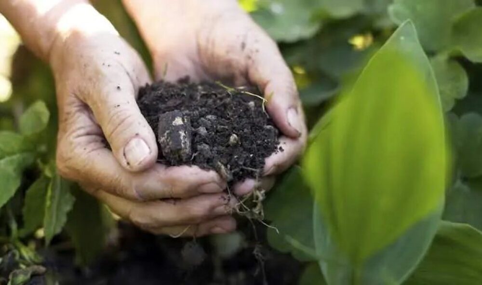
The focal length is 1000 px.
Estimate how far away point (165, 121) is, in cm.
62.4
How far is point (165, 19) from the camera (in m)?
0.790
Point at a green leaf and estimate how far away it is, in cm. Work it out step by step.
Position in the image: (381, 151)
Endpoints: (354, 263), (411, 23)
Apparent span = √((411 - 354)² + (263 - 23)²) = 247 px
Physical span ≈ 12.0 cm
Depth = focal length × physical span / apparent span = 1000 × 12.0 / 247 = 48.6 cm
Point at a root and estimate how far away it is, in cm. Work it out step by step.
Position in the image: (245, 93)
Endpoints: (216, 81), (265, 103)
Apparent span = √((265 - 216)² + (103 - 81)²) = 54 px
Physical span ≈ 3.7 cm
Depth = focal length × physical span / apparent span = 1000 × 3.7 / 54 = 68.5 cm
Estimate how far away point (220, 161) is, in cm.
61.7
